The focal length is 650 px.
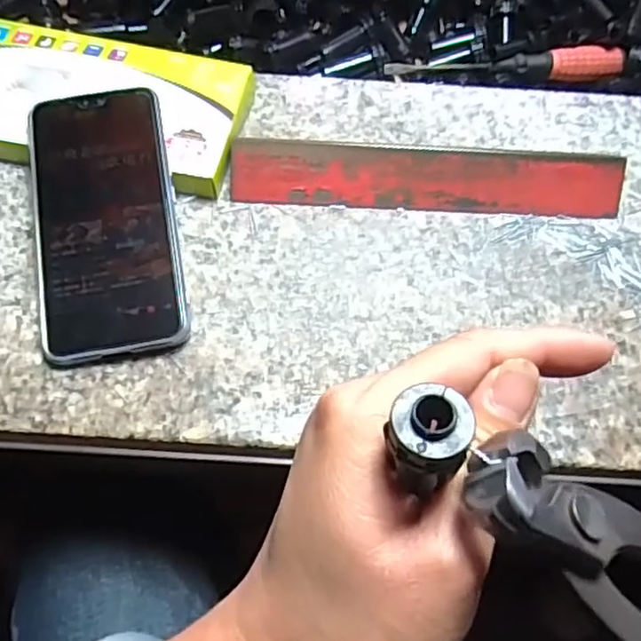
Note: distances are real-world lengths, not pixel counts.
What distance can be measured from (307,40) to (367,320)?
0.22m

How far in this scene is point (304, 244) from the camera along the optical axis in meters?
0.38

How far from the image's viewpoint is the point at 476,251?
382 mm

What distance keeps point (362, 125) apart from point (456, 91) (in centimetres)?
7.2

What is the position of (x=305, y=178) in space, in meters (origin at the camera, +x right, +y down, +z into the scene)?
(-0.009, -0.085, 0.388)

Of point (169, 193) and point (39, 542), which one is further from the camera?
point (39, 542)

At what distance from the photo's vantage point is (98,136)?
1.226ft

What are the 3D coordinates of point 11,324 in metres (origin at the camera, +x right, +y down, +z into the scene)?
(-0.167, 0.002, 0.352)

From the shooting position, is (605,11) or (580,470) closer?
(580,470)

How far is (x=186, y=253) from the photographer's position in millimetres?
376

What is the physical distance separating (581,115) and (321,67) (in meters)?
0.18

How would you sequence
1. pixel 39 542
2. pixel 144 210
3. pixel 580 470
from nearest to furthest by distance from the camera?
pixel 580 470 → pixel 144 210 → pixel 39 542

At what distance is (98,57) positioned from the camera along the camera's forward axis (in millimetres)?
413

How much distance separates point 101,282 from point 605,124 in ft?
1.10

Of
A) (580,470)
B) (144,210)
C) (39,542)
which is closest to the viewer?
(580,470)

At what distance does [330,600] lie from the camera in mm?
159

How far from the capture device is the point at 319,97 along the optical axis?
0.44m

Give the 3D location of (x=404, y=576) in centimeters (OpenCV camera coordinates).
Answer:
(2.0, 6.0, 15.3)

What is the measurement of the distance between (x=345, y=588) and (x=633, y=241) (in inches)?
12.36

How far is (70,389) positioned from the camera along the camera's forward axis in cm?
33.6

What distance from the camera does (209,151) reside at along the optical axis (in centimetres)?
38.3

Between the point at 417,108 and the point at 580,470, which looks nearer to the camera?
the point at 580,470

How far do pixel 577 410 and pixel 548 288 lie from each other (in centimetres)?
7.3
